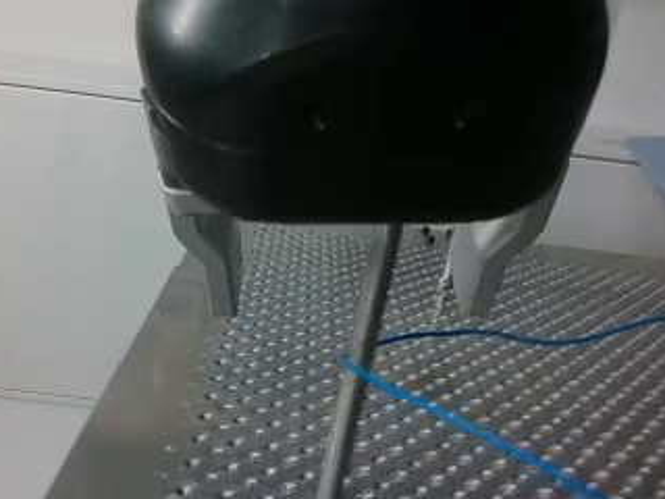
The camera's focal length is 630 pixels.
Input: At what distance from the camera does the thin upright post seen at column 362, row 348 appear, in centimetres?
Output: 26.0 cm
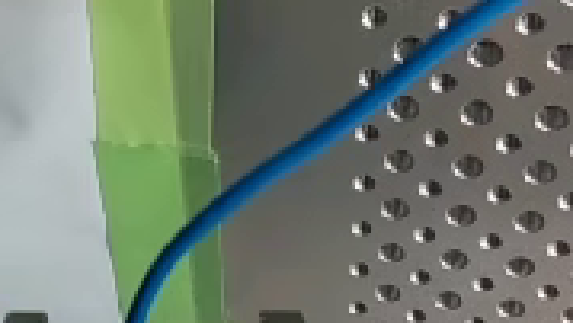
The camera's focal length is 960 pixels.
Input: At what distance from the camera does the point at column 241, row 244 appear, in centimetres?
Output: 35.0 cm
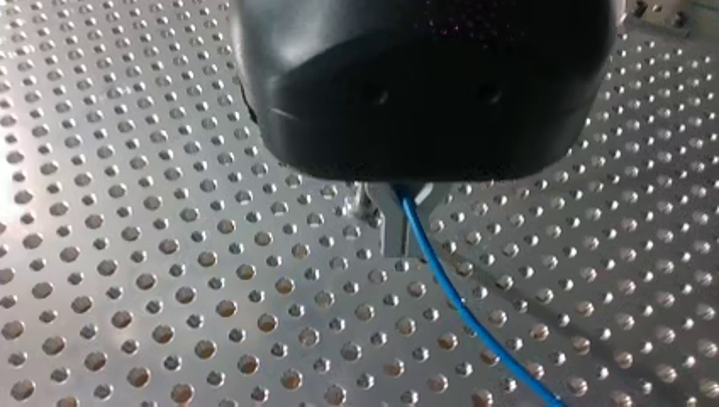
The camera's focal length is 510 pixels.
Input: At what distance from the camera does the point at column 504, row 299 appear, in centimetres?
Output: 25.1 cm
